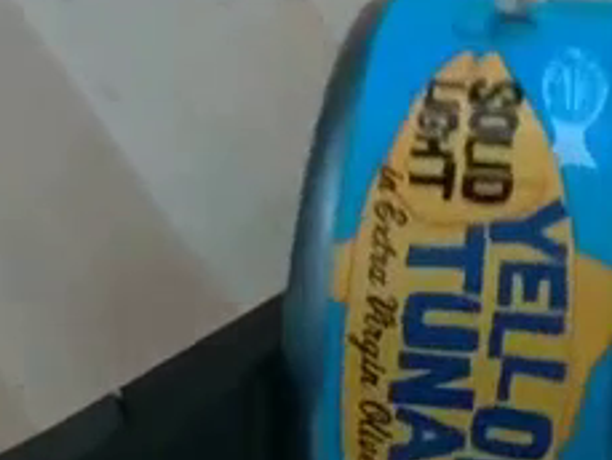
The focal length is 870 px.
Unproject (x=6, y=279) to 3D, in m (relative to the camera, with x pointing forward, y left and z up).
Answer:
(0.181, 0.055, -0.009)

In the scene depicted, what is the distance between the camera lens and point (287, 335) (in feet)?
0.282

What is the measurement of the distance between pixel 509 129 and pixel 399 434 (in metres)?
0.030

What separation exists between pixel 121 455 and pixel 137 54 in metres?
0.122

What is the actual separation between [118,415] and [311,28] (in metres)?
0.111

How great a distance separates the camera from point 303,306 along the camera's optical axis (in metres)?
0.084

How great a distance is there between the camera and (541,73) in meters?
0.081

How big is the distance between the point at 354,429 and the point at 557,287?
2.3 centimetres

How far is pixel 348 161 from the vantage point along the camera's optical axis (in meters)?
0.083

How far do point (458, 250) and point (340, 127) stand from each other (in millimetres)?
17

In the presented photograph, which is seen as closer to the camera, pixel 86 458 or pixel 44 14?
pixel 86 458

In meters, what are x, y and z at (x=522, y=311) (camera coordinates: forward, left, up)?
(0.077, -0.020, -0.007)

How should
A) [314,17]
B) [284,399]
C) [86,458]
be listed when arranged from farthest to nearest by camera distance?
1. [314,17]
2. [284,399]
3. [86,458]

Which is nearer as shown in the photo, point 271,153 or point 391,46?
point 391,46

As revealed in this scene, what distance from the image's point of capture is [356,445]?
8.3 cm

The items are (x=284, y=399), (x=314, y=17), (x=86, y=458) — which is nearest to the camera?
(x=86, y=458)

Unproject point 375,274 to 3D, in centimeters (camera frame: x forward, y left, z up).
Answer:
(8.0, -0.7, -0.4)

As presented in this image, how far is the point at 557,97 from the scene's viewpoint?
80 mm

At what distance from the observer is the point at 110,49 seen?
0.179 meters

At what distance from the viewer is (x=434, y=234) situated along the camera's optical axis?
0.079m

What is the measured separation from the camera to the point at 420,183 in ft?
0.264

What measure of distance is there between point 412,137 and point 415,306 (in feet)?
0.052
